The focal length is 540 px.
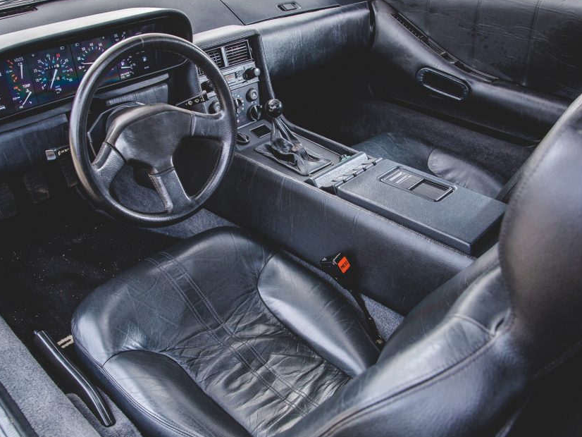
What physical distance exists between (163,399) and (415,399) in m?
0.77

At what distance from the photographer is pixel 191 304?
5.15 ft

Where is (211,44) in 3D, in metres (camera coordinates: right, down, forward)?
(-0.30, -0.66, 2.01)

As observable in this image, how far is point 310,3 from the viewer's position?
104 inches

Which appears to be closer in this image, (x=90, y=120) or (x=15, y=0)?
(x=90, y=120)

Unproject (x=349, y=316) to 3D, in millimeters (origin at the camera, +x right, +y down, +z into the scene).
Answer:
(161, 271, 1501)

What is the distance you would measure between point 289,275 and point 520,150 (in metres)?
1.43

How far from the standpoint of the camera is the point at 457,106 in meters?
2.62

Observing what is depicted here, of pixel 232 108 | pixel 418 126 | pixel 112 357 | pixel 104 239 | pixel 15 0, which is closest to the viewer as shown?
pixel 112 357

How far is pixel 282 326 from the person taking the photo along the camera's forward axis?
5.07 feet

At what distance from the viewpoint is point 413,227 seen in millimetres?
1491

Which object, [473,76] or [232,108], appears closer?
[232,108]

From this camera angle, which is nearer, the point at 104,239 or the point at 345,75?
the point at 104,239

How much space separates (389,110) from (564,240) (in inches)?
95.4

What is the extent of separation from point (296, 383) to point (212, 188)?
61 cm

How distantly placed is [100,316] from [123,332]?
0.08 meters

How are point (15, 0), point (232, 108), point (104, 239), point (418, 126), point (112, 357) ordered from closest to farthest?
1. point (112, 357)
2. point (232, 108)
3. point (15, 0)
4. point (104, 239)
5. point (418, 126)

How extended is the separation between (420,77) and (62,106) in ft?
5.73

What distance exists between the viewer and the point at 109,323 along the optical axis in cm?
145

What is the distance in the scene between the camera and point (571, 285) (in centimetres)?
57

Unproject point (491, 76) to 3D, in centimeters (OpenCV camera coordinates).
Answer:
(95, -67, 252)

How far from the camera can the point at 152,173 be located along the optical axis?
4.99 feet

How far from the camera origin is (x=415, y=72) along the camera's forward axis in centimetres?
272
